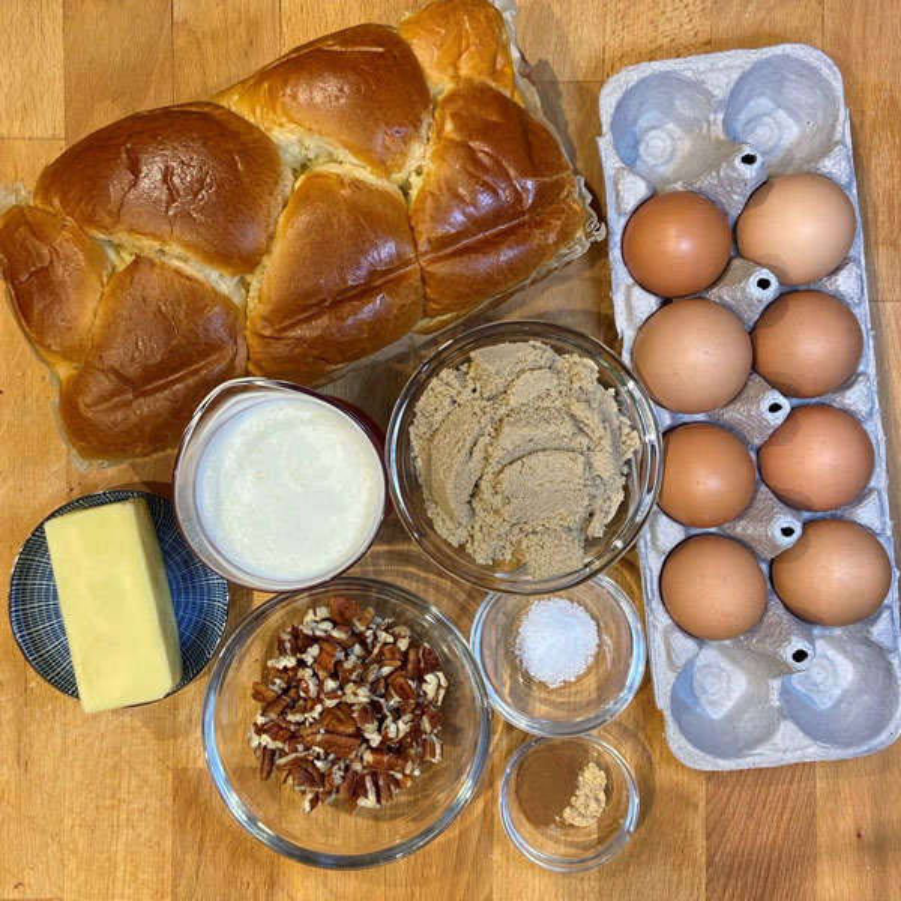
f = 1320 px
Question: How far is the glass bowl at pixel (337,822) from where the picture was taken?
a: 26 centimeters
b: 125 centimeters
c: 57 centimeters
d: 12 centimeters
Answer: c

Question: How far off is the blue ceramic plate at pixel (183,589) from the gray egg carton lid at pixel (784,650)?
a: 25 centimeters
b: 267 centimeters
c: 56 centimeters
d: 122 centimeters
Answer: a

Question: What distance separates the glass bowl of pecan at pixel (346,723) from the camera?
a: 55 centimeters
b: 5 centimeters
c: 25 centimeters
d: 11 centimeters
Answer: a

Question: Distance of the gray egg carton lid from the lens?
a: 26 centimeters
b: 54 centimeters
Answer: b

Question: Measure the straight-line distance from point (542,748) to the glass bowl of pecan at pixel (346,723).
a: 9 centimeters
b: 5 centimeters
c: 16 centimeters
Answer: a

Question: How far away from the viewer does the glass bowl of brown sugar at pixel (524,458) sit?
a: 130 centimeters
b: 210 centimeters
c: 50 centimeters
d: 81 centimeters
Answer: c

